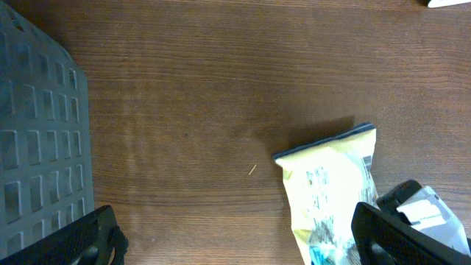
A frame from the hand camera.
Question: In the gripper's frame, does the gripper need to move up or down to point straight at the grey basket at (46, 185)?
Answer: You'd move down.

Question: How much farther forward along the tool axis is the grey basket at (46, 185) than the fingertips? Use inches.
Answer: The grey basket at (46, 185) is 4.0 inches ahead.

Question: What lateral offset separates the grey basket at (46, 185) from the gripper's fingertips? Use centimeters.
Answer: That's 17.4 centimeters left.

